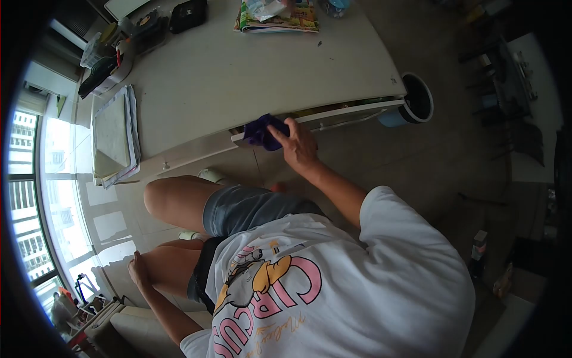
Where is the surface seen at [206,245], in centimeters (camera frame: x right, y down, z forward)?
(-19.1, 16.7, 37.0)

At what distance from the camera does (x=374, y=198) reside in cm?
30.9

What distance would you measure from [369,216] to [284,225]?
6.62 inches

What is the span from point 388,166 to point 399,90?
0.538 m

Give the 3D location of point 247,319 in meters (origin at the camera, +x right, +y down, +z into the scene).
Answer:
(-0.053, 0.187, 0.175)

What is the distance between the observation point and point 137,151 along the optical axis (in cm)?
38.8

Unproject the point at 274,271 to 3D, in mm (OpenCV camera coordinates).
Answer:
(-18, 121, 201)

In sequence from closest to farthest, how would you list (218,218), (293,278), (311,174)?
(293,278) < (218,218) < (311,174)

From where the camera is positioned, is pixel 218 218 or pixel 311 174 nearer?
pixel 218 218

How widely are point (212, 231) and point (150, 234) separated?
0.739 m

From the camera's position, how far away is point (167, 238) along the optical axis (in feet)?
2.527

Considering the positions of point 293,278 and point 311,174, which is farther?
point 311,174

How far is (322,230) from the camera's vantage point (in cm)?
34.1

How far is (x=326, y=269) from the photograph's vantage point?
0.181m

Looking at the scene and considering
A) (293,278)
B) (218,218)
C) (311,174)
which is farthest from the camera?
(311,174)

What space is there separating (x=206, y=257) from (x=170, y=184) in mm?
197

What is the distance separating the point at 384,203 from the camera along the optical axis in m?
0.280

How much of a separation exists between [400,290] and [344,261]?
0.072 meters

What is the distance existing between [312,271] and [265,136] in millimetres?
337

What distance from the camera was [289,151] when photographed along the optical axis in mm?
421

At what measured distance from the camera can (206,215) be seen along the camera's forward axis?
1.219ft

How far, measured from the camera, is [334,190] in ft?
1.294
